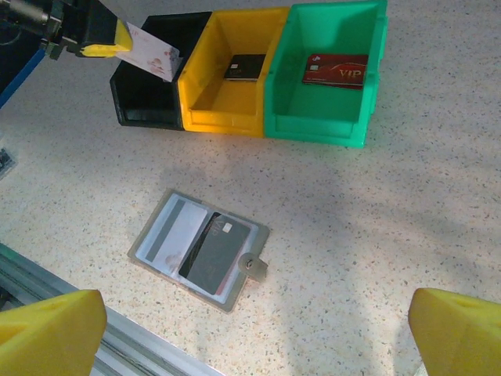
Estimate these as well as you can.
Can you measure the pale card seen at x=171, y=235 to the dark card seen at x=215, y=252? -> 6.6cm
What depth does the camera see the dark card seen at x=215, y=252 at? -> 35.5cm
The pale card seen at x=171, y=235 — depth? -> 38.2cm
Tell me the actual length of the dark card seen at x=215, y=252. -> 8.4cm
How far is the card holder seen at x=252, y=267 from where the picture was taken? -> 31.2cm
